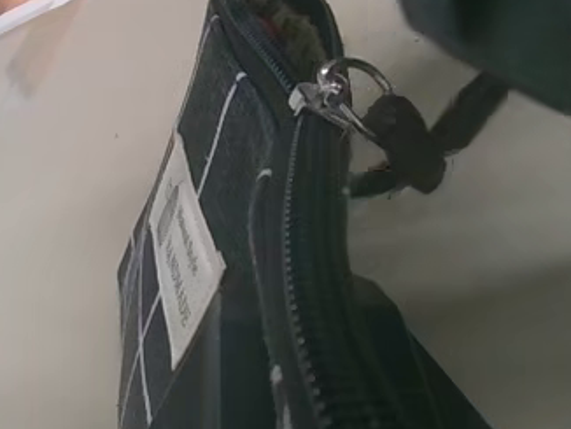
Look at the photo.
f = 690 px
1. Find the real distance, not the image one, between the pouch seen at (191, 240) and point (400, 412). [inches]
That's roughly 3.0 in.
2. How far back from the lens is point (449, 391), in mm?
Point (449, 391) sits about 69 mm away.
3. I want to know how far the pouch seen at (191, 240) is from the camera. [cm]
12.9 cm.
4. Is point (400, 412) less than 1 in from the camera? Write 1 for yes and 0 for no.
0
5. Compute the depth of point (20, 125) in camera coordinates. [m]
Maybe 0.451 m.
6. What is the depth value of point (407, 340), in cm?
I'd say 6.8 cm.
